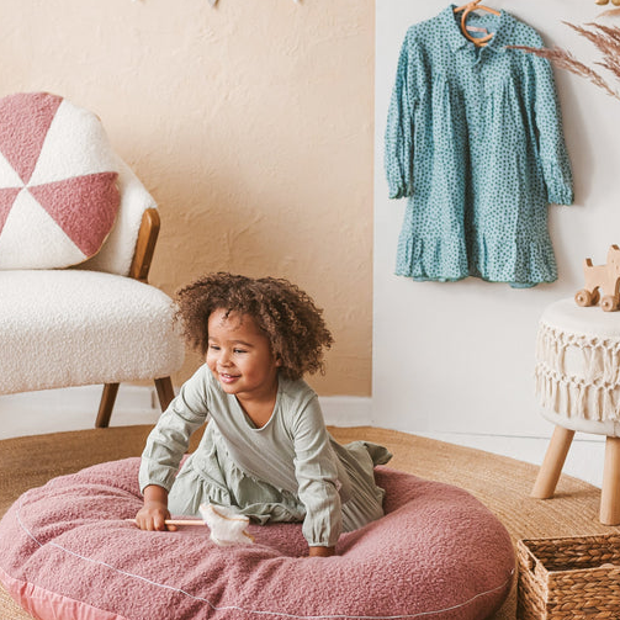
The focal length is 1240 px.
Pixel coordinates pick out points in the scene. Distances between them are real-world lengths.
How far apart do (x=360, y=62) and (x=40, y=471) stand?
128 cm

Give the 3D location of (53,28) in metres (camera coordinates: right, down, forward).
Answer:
(-0.68, -0.74, 3.31)

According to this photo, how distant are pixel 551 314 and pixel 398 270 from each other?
0.56 metres

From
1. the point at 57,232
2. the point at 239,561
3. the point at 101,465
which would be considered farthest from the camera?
the point at 57,232

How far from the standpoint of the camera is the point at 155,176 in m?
3.36

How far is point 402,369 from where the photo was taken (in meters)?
3.24

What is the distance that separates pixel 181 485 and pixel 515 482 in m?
0.87

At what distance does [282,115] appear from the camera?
3.24 m

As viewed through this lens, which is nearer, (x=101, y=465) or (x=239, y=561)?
(x=239, y=561)

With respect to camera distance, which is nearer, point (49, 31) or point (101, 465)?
point (101, 465)

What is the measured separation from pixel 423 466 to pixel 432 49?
40.1 inches

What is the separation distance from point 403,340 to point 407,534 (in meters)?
1.15

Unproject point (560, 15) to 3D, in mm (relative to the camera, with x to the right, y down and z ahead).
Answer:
(609, -717, 2998)

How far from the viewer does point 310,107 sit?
10.6 ft

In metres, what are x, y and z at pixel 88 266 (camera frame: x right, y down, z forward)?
(-0.54, -0.11, 3.07)

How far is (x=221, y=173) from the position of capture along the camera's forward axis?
3311mm

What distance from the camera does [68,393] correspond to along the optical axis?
3473 millimetres

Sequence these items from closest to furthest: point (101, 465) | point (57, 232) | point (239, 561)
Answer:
point (239, 561) < point (101, 465) < point (57, 232)

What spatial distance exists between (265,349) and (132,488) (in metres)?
0.45

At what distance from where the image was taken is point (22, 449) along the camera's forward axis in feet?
10.1

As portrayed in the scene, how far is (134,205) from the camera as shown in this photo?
3.00 metres

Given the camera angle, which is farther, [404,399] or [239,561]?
[404,399]

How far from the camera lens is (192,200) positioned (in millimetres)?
3346
